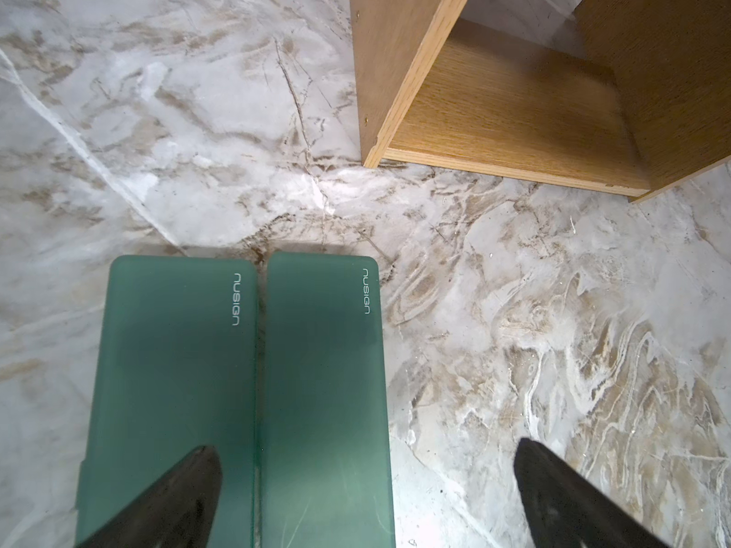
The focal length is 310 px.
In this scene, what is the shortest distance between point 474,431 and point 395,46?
239 mm

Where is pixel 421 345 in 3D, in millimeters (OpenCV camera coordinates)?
(40, 48, 217)

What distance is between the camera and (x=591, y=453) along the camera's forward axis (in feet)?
0.779

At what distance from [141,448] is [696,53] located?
50.4 cm

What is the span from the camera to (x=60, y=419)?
0.150 m

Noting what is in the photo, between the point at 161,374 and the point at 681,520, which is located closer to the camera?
the point at 161,374

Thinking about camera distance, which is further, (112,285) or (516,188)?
(516,188)

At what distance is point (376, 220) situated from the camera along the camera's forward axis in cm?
23.4

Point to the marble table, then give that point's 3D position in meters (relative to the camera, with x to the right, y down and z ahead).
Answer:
(600, 332), at (0.213, 0.050, 0.275)

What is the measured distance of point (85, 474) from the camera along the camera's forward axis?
128mm

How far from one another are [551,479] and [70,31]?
12.89 inches

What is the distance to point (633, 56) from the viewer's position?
13.18 inches

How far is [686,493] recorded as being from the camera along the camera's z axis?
258mm

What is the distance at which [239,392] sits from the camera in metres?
0.152

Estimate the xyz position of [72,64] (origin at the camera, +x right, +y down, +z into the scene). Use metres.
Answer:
(-0.181, -0.122, 0.197)

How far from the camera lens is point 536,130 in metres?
0.286

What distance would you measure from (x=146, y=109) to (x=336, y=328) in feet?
0.595

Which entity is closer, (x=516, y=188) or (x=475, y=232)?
(x=475, y=232)
